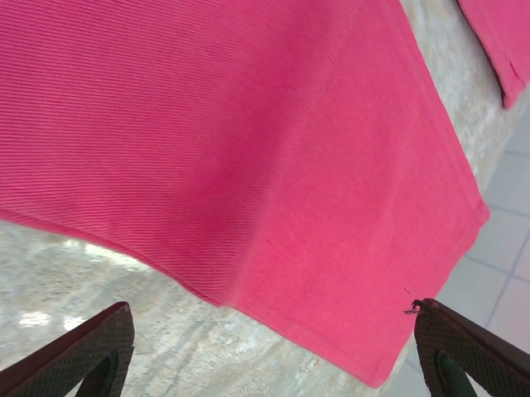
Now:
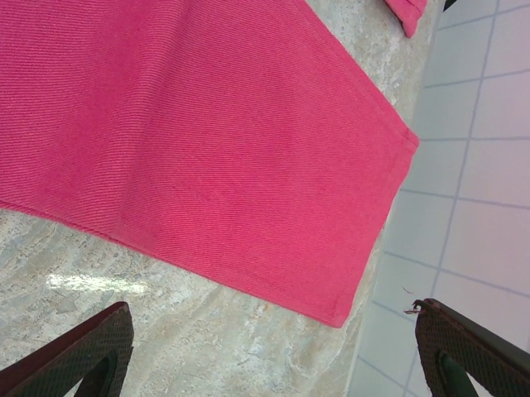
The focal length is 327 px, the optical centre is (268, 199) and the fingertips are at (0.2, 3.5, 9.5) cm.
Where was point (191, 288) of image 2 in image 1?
[258, 339]
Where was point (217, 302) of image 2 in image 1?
[277, 354]
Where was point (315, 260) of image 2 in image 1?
[371, 321]
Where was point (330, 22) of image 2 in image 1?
[441, 88]
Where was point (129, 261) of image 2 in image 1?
[210, 309]
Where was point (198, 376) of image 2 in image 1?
out of view
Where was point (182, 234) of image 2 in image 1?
[264, 288]
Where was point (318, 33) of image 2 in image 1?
[429, 98]
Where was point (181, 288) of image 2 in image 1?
[249, 338]
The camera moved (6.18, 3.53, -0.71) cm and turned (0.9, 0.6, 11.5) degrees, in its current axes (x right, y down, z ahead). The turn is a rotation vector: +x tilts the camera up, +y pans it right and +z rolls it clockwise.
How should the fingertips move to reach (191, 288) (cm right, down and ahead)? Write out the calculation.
Match in image 1: (258, 339)
Lens distortion: small
Corrected for the turn = (258, 339) rotated by (-0.9, -0.6, -11.5) degrees = (283, 345)
Parallax in x = 283 - 191 = 92 px
Pixels from centre = 283 - 268 = 15 px
Depth = (focal length × move right - pixels from centre × move ahead) / parallax = (327 × 6.18 - 15 × (-0.71)) / 92 = (2020.86 - (-10.65)) / 92 = 2031.51 / 92 = 22.1 cm
Right of the camera = (x - centre x) × depth / focal length = (191 - 268) × 22.1 / 327 = -5.2 cm
Down from the camera = (y - centre y) × depth / focal length = (288 - 199) × 22.1 / 327 = 6.0 cm
From the fingertips = (right, down, depth) - fingertips = (-5.2, 6.0, 22.1) - (0.2, 3.5, 9.5) = (-5.4, 2.5, 12.6) cm
Between the fingers? no
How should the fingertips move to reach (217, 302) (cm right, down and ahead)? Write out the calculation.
Match in image 1: (277, 354)
Lens distortion: small
Corrected for the turn = (277, 354) rotated by (-0.9, -0.6, -11.5) degrees = (305, 356)
Parallax in x = 305 - 217 = 88 px
Pixels from centre = 305 - 268 = 37 px
Depth = (focal length × move right - pixels from centre × move ahead) / parallax = (327 × 6.18 - 37 × (-0.71)) / 88 = (2020.86 - (-26.27)) / 88 = 2047.13 / 88 = 23.3 cm
Right of the camera = (x - centre x) × depth / focal length = (217 - 268) × 23.3 / 327 = -3.6 cm
Down from the camera = (y - centre y) × depth / focal length = (302 - 199) × 23.3 / 327 = 7.3 cm
From the fingertips = (right, down, depth) - fingertips = (-3.6, 7.3, 23.3) - (0.2, 3.5, 9.5) = (-3.8, 3.8, 13.8) cm
Between the fingers? no
